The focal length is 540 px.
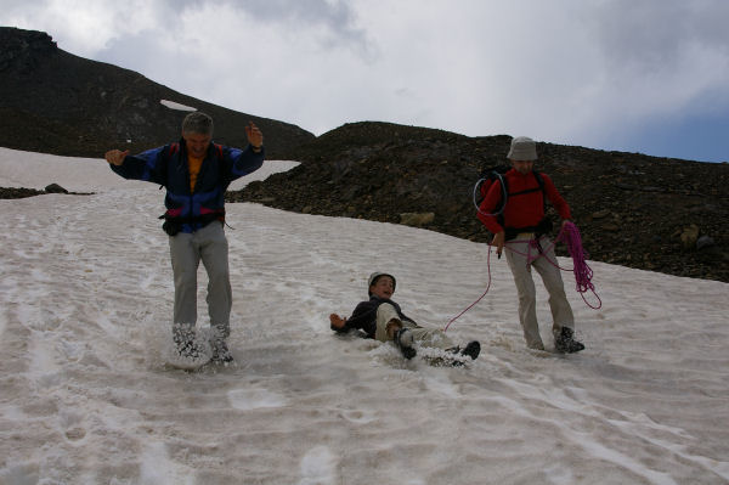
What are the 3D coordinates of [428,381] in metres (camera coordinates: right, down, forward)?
(0.49, 1.06, 4.13)

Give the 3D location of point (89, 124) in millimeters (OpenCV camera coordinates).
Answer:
(-28347, -12140, 55625)

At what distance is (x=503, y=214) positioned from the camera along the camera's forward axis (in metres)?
5.43

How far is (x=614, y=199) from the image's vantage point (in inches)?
604

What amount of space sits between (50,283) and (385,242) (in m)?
7.42

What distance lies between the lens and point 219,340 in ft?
14.7

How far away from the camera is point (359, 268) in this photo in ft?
31.0

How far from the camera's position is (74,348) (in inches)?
173

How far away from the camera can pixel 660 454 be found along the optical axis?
3230 mm

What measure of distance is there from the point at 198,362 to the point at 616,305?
589 centimetres

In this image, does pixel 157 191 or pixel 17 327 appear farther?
pixel 157 191

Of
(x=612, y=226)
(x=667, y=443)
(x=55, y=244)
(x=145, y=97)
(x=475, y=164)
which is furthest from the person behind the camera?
(x=145, y=97)

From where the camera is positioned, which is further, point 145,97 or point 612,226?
point 145,97

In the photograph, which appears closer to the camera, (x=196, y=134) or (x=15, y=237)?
(x=196, y=134)

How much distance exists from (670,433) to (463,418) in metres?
1.43

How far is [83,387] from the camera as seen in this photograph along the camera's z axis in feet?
11.8

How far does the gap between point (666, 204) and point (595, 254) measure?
3662 millimetres

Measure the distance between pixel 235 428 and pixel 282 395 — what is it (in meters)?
0.59

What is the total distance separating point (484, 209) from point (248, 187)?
1725 centimetres

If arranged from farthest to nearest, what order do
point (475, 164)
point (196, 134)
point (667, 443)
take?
point (475, 164) > point (196, 134) > point (667, 443)

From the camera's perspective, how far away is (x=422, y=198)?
17.2 metres

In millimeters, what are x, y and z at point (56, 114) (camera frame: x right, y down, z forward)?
(-32011, -13259, 56125)

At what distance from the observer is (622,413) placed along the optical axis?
12.8 feet
